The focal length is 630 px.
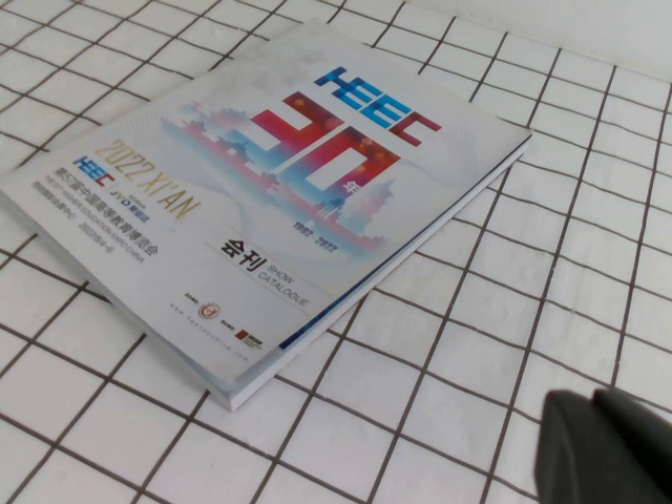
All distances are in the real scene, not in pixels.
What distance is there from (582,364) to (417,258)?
115 mm

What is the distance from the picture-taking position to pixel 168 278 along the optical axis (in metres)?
0.356

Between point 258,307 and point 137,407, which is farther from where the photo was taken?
point 258,307

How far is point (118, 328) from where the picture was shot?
0.348 m

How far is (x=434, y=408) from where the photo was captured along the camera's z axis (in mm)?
341

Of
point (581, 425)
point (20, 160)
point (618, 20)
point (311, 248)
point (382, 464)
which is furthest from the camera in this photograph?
point (618, 20)

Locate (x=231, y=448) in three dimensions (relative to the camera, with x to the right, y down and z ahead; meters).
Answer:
(-0.051, 0.090, 0.314)

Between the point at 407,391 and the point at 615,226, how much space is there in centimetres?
21.0

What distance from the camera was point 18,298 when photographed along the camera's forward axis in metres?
0.352

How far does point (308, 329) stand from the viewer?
34.1cm

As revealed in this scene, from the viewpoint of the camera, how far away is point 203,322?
33.8cm

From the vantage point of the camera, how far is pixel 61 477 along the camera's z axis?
297 mm

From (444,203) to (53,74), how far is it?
0.318m

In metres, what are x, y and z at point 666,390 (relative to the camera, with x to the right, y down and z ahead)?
(0.189, 0.071, 0.367)

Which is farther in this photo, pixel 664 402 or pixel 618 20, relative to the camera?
pixel 618 20

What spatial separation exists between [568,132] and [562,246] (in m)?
0.128

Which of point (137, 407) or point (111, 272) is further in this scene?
point (111, 272)

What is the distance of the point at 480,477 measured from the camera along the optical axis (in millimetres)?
320

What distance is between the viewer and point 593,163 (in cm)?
48.9

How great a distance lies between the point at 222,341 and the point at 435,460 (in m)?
0.124

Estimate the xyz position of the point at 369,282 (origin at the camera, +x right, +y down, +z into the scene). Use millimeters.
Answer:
(20, 10, 375)

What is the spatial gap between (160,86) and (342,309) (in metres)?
0.257

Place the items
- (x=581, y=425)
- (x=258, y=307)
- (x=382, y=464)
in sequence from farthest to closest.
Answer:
(x=258, y=307) > (x=382, y=464) > (x=581, y=425)
